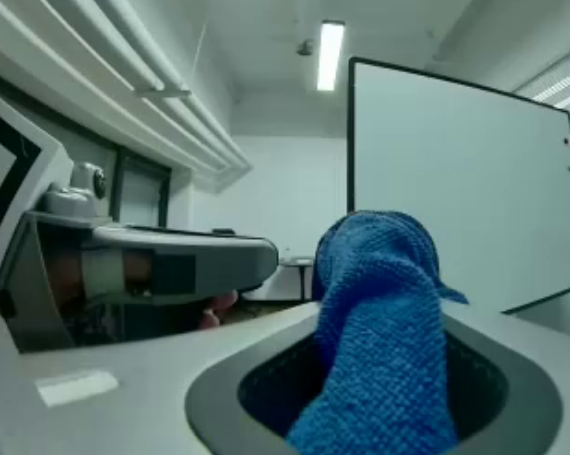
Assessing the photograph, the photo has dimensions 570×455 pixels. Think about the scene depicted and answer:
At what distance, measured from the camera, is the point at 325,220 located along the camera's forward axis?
4299 mm

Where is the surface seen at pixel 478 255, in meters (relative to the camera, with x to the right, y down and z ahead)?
(0.623, 0.121, 0.783)

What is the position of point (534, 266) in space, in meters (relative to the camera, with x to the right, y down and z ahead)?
(0.907, 0.201, 0.789)

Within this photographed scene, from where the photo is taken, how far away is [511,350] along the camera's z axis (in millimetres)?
55

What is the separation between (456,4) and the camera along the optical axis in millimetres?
1803

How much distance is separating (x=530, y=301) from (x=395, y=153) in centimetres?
78.3

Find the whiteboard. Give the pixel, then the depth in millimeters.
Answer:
(463, 185), 777 millimeters

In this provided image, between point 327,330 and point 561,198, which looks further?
point 561,198

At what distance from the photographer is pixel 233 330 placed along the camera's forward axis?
8.7 cm

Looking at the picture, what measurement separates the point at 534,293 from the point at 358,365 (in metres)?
1.173

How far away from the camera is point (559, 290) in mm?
791

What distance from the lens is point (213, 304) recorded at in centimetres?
19.0

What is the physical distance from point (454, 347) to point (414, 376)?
18 mm

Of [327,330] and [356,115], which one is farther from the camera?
[356,115]

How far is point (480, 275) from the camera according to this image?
78.3 cm

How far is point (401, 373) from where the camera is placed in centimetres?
6.4

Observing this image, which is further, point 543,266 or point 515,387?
point 543,266

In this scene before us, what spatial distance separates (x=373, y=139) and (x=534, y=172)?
0.707 meters
